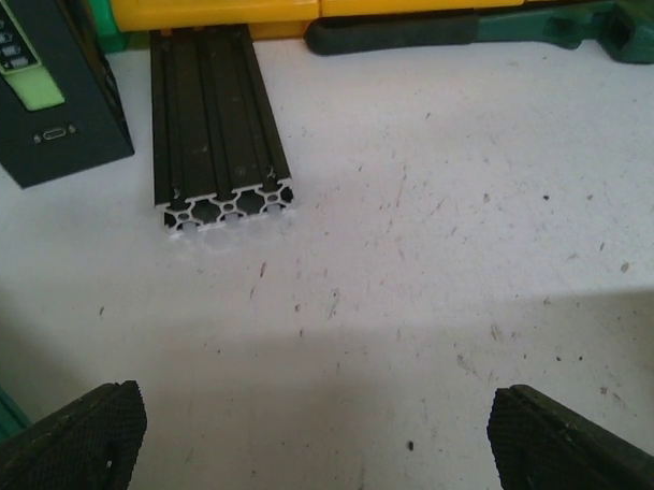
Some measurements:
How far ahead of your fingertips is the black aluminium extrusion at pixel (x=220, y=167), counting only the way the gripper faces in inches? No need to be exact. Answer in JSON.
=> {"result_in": 5}
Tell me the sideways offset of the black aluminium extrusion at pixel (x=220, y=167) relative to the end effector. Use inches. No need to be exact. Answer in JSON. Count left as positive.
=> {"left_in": 2}
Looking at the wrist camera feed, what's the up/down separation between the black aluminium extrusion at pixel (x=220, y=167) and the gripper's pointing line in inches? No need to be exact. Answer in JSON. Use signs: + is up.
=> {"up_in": 1}
